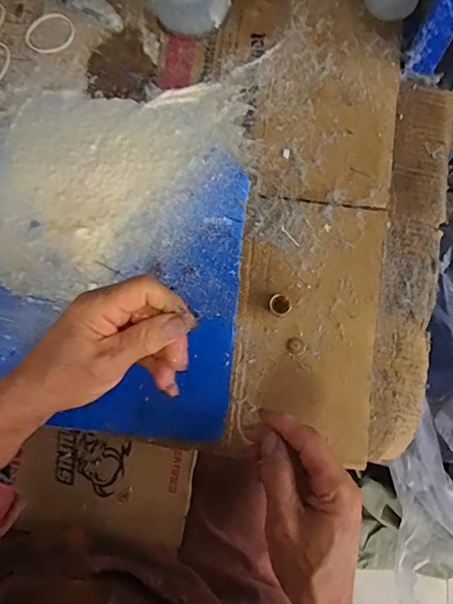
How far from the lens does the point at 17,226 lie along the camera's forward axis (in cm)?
44.0

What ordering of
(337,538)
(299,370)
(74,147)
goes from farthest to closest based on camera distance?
(74,147) → (299,370) → (337,538)

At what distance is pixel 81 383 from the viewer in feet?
0.99

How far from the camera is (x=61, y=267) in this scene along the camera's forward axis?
43.4 centimetres

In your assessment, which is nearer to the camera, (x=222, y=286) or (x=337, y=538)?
(x=337, y=538)

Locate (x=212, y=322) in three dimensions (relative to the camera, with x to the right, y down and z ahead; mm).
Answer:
(-13, 19, 416)

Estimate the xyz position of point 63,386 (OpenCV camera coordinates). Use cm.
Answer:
(-11.0, 5.7, 30.1)

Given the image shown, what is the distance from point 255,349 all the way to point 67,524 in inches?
11.09

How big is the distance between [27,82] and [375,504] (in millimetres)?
839

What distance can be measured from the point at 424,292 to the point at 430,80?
219 mm

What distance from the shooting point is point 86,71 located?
1.565 ft

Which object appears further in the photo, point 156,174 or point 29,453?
point 29,453

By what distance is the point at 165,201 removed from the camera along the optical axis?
434 mm

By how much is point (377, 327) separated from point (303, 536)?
19.8 centimetres

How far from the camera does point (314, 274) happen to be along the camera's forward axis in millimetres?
421

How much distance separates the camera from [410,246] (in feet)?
1.41

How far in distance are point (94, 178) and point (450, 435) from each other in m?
0.56

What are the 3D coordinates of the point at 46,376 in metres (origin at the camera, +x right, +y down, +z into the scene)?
(-0.121, 0.050, 0.299)

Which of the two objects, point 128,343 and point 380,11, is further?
point 380,11

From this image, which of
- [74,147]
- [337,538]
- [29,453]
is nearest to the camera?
[337,538]

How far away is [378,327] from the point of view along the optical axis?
1.365 ft

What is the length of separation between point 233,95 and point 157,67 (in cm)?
8.9

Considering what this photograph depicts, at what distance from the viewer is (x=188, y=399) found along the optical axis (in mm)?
408
